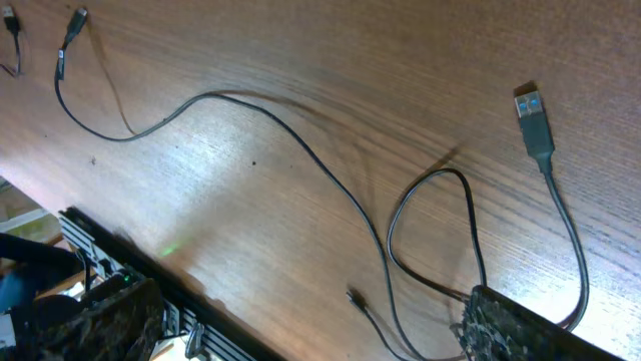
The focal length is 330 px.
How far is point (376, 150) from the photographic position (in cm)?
25.8

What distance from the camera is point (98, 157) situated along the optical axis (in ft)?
1.519

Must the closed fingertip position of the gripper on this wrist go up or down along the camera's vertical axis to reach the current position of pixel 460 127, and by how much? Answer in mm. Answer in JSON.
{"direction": "up", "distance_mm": 70}

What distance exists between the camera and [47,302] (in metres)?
0.394

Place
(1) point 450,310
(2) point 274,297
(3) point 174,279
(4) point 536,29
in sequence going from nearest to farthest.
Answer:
(4) point 536,29, (1) point 450,310, (2) point 274,297, (3) point 174,279

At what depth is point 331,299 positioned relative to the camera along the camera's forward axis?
34.3 centimetres

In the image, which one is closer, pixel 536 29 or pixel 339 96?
pixel 536 29

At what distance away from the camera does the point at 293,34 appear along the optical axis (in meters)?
0.256

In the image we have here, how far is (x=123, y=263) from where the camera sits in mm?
496

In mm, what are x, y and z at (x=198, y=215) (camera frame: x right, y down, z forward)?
(-146, 44, 399)

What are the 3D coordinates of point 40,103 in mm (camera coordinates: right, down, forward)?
(-419, -114, 487)

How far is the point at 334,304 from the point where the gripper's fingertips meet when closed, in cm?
26.8

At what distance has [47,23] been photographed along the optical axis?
40.5 cm

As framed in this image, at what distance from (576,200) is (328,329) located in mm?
269

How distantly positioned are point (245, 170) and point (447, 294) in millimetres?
219

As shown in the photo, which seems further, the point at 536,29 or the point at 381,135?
the point at 381,135

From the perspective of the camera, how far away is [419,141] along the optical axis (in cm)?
23.9

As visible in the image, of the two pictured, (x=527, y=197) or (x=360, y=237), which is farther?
(x=360, y=237)

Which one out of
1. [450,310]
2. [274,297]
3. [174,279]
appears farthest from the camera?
[174,279]

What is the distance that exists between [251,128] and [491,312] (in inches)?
10.43

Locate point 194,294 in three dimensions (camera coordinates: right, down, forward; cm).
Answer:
(-18.0, 16.9, 47.6)

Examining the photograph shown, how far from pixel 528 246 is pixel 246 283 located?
30.6 cm

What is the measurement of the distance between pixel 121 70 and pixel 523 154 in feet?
1.335

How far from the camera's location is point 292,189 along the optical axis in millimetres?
313

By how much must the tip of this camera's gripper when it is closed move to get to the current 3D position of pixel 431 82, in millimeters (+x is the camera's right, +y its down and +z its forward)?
(78, -101, 126)

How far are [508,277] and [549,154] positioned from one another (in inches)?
3.89

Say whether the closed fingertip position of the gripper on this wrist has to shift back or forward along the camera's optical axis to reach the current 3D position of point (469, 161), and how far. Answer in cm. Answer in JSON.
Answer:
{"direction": "forward", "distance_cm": 13.3}
